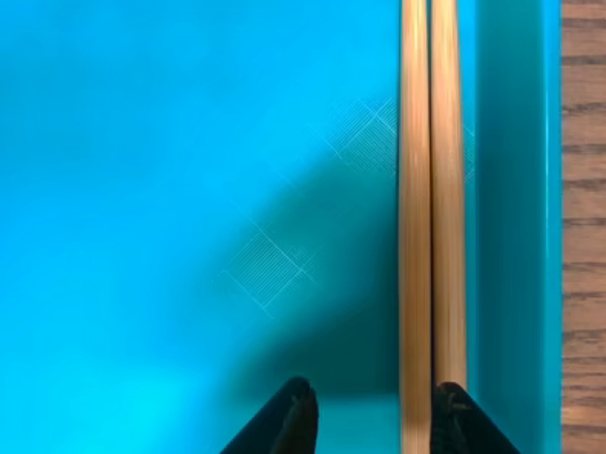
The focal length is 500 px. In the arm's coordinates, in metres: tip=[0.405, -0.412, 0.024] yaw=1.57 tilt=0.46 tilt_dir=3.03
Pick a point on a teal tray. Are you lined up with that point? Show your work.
Teal tray: pixel (114, 181)
Going straight down, the gripper lands at: (366, 373)
Error right in the image ~ -0.059 m
Error up in the image ~ 0.044 m
Image right, in the arm's axes = (cos(yaw), sin(yaw)) = (cos(1.57), sin(1.57)) = (0.001, 1.000)
Image up, in the arm's axes = (-sin(yaw), cos(yaw)) = (-1.000, 0.001)
Move = error right * image right + error up * image up = -0.059 * (0.001, 1.000) + 0.044 * (-1.000, 0.001) = (-0.044, -0.059) m
Goal = tip + move = (0.405, -0.412) + (-0.044, -0.059) = (0.361, -0.471) m
Distance to move = sqrt((-0.044)**2 + (-0.059)**2) = 0.074 m
Lined up (within 0.02 m)? 0.074 >= 0.02, so no
